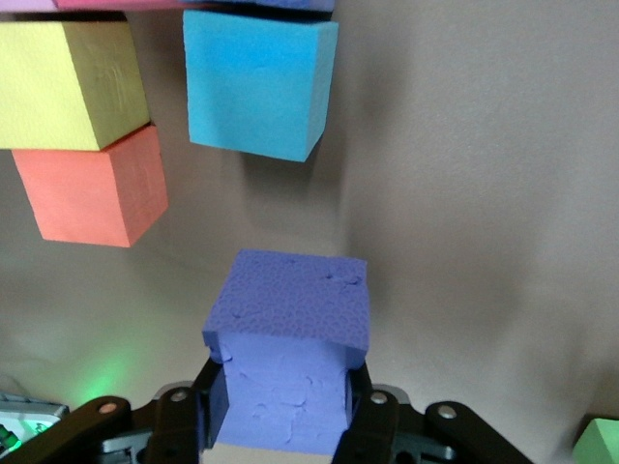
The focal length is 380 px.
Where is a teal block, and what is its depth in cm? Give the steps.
Pixel: (258, 72)
Opposite edges: (249, 152), (261, 19)
Size in pixels = √((261 − 249)² + (152 − 19)²) = 134 px
True size ≈ 5.8 cm
Distance from the camera = focal length × true size / size in pixels = 380 × 5.8 / 134 = 16.4 cm
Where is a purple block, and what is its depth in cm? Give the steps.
Pixel: (286, 328)
Opposite edges: (208, 345), (364, 358)
Size in pixels = √((364 − 208)² + (358 − 345)²) = 157 px
True size ≈ 5.7 cm
Distance from the camera = focal length × true size / size in pixels = 380 × 5.7 / 157 = 13.8 cm
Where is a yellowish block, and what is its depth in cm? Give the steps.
Pixel: (72, 91)
Opposite edges: (74, 21), (74, 149)
Size in pixels = 149 − 21 = 128 px
True size ≈ 6.1 cm
Distance from the camera = focal length × true size / size in pixels = 380 × 6.1 / 128 = 18.1 cm
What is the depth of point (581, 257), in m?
0.240
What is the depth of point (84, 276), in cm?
34.4
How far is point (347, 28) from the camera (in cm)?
20.0
